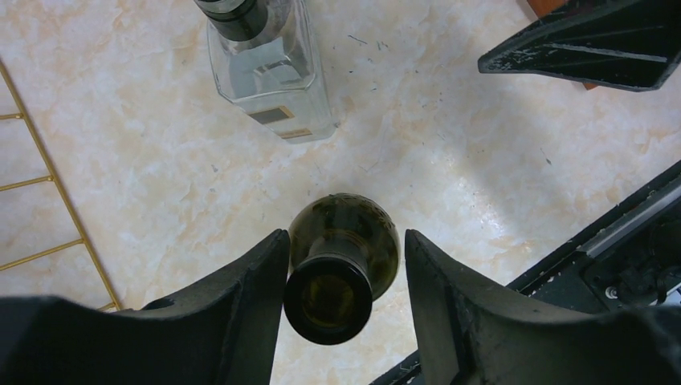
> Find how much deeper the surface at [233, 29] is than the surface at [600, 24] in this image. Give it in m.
0.032 meters
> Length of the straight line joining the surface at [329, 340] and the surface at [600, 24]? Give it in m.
0.160 meters
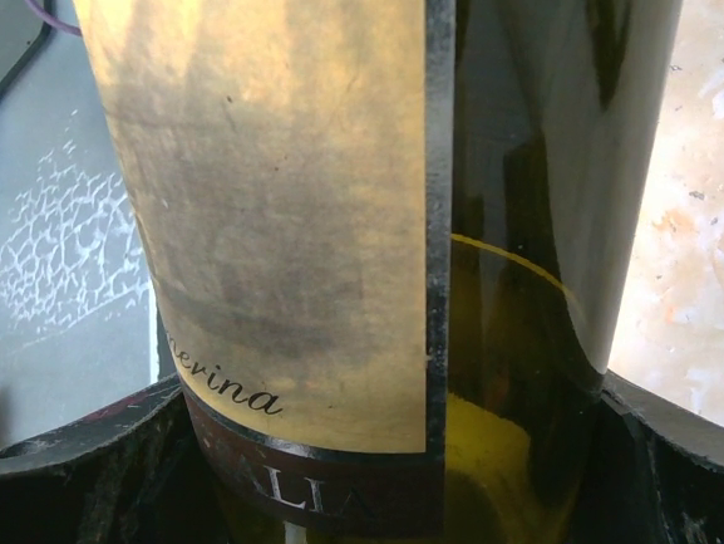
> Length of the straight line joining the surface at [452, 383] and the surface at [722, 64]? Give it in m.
0.227 meters
